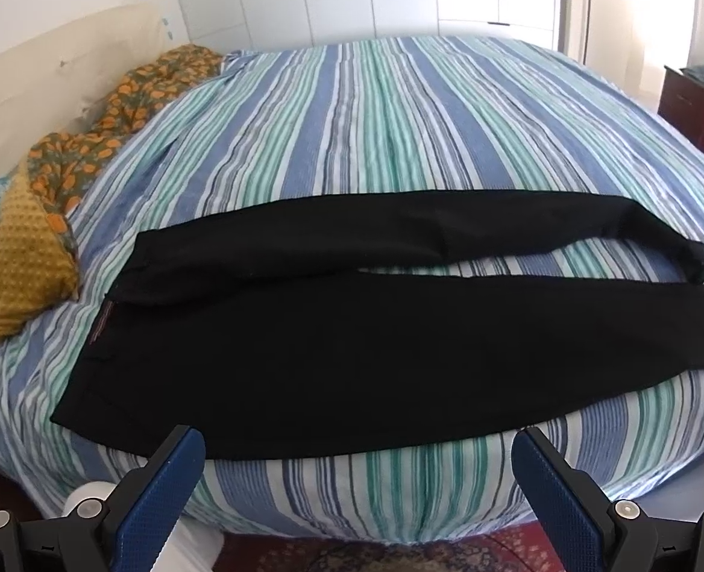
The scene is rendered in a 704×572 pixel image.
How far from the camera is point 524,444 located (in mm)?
97

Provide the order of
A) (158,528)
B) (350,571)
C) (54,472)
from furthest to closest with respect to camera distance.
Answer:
(350,571) > (54,472) > (158,528)

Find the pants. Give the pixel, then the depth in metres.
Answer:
(361, 340), 0.349 metres

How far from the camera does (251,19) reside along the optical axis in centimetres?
185.3

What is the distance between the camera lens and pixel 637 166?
54.8 centimetres

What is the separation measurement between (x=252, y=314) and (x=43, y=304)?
0.404 meters

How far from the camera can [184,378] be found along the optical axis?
1.098 feet

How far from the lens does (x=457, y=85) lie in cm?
86.9

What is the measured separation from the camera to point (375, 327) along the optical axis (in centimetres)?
35.9

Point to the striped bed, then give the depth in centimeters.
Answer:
(390, 123), 71.0 centimeters

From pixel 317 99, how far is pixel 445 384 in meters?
0.847

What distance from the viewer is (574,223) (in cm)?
41.8

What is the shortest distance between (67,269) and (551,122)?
0.960m

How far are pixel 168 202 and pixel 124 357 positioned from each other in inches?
13.79

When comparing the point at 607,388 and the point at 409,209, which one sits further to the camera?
the point at 409,209

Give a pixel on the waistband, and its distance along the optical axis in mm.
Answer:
(99,328), 412 mm

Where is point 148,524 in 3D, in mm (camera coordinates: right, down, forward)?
(-48, 54, 64)

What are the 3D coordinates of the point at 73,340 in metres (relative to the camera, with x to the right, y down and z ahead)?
(-0.395, 0.066, 0.415)

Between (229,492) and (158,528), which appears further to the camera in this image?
(229,492)

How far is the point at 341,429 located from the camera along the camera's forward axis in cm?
28.5
